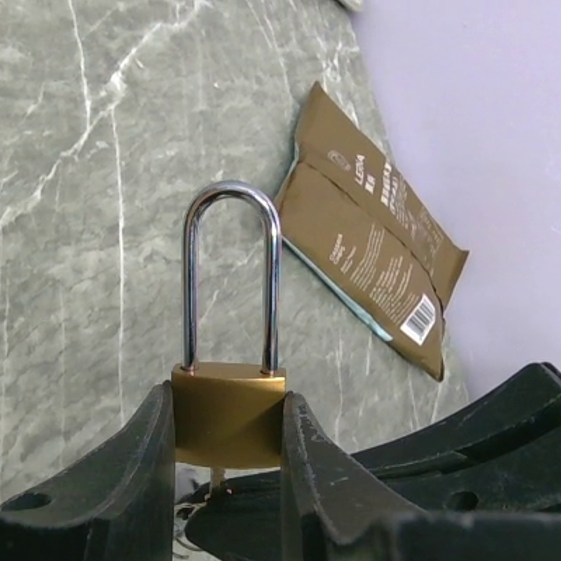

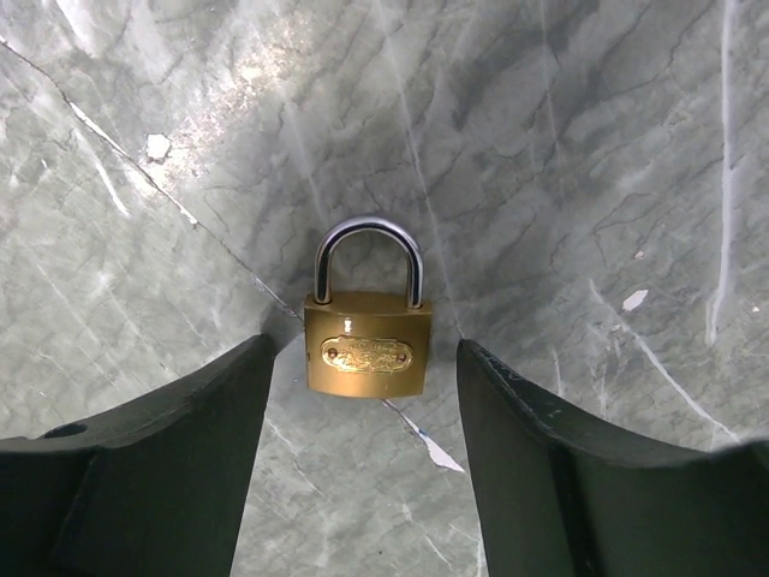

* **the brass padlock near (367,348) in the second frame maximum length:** 5.5 centimeters
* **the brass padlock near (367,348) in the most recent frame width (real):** 3.6 centimeters
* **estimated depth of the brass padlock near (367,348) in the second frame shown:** 13.7 centimeters
